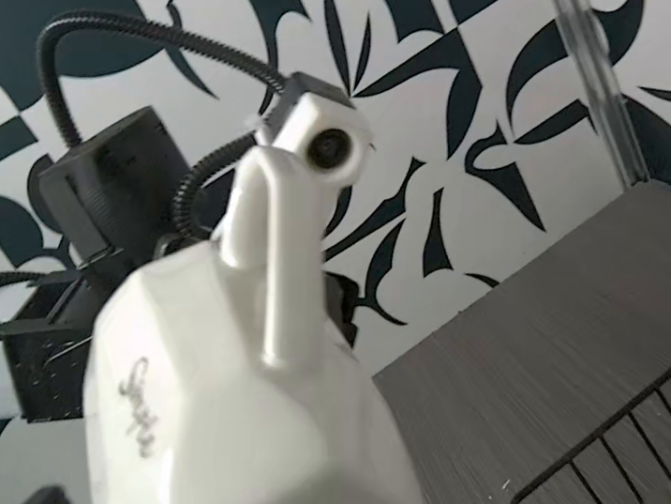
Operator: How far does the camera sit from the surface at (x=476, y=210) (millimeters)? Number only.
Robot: 862
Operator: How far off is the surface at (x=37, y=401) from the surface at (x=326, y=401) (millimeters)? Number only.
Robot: 278
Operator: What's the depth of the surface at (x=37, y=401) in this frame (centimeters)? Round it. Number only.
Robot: 38
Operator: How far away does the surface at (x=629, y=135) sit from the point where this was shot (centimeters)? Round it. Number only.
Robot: 85
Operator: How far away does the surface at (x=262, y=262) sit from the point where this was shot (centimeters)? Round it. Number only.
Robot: 20
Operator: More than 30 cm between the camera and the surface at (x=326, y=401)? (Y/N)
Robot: N.
